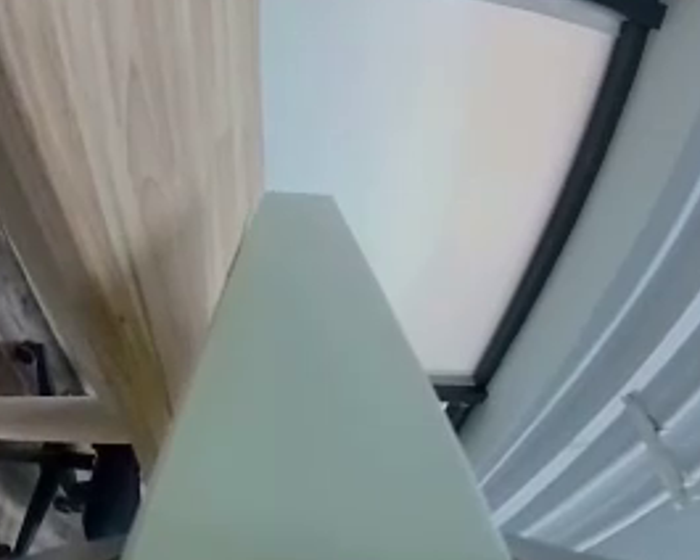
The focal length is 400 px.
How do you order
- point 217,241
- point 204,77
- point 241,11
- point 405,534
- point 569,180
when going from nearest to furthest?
point 405,534 < point 204,77 < point 217,241 < point 241,11 < point 569,180

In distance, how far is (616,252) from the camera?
111.0 centimetres

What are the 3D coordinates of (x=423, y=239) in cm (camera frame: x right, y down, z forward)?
(25.0, -14.0, 136.5)

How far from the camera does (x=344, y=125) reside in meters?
1.115

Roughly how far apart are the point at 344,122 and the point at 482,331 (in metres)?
1.026

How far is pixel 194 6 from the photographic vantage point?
0.848ft

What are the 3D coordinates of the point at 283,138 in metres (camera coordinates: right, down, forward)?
(-0.181, -0.407, 1.116)

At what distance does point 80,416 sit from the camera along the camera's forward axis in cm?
30.7

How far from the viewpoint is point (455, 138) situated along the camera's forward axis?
1171 mm

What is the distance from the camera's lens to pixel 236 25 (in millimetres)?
422

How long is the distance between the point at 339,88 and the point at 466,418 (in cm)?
164.6

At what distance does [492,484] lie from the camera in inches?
76.29

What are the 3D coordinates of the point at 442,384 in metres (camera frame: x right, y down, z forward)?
(0.437, 0.477, 1.809)

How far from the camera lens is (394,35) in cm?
98.8

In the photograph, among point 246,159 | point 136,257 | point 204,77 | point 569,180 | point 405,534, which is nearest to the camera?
point 405,534

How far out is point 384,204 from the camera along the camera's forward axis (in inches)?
50.18

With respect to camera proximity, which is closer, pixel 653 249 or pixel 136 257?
pixel 136 257

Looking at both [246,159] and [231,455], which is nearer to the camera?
[231,455]

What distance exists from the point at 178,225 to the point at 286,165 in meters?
0.955

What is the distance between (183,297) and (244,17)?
413mm

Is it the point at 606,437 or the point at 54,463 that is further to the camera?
the point at 606,437

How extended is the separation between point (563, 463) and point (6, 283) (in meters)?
2.110

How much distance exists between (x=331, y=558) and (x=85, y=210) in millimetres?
149
